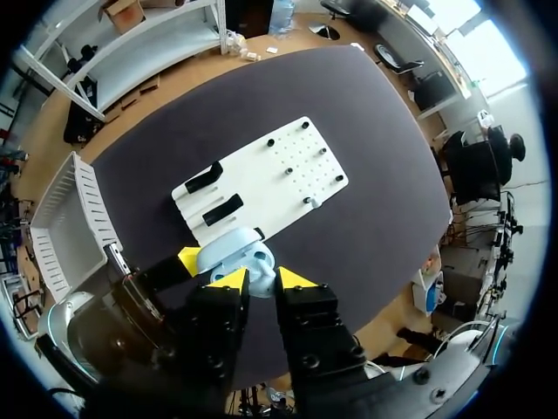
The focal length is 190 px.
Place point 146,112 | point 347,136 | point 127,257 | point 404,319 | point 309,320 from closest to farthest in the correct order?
point 309,320 → point 127,257 → point 347,136 → point 146,112 → point 404,319

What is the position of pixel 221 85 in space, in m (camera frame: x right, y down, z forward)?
(-0.100, -0.252, 0.325)

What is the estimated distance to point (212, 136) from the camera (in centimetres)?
31.7

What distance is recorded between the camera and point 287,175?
12.73 inches

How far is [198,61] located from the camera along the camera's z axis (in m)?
1.063

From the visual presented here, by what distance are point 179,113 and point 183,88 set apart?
3.499ft

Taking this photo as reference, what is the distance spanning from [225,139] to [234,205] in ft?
0.430

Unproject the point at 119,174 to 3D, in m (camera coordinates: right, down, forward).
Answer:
(-0.308, -0.062, 0.288)

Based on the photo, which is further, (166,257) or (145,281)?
(166,257)

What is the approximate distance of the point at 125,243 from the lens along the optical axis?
0.928 feet

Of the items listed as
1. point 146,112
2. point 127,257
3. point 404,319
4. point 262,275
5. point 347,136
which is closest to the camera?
point 262,275

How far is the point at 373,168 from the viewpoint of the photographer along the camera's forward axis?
1.170 feet

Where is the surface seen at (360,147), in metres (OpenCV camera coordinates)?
(0.202, -0.122, 0.355)

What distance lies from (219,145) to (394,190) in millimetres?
398

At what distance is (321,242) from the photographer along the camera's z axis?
13.06 inches

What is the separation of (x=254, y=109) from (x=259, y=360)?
1.759 ft

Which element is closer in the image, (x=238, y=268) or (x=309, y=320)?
(x=309, y=320)

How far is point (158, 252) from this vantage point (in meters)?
0.292

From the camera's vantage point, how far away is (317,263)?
32.9 cm

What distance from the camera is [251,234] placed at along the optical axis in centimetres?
11.9

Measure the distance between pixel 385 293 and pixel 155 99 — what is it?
1629 mm

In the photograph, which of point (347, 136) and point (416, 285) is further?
point (416, 285)

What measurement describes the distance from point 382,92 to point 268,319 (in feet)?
2.094
